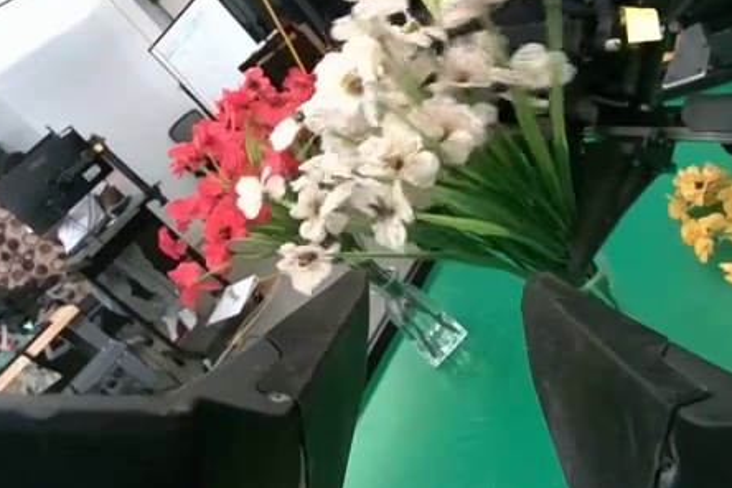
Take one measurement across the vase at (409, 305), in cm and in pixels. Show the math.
True size: about 4.4 cm
Endpoints: (393, 322), (422, 292)
Size in the image = sqrt((422 - 393)^2 + (322 - 292)^2) = 42 px
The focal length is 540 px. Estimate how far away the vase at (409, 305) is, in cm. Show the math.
Depth = focal length * true size / size in the image = 540 * 4.4 / 42 = 56.6 cm
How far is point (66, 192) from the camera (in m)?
3.18
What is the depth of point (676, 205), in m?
0.49
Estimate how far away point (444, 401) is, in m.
0.54
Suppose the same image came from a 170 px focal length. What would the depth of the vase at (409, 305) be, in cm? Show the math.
Depth = focal length * true size / size in the image = 170 * 4.4 / 42 = 17.8 cm
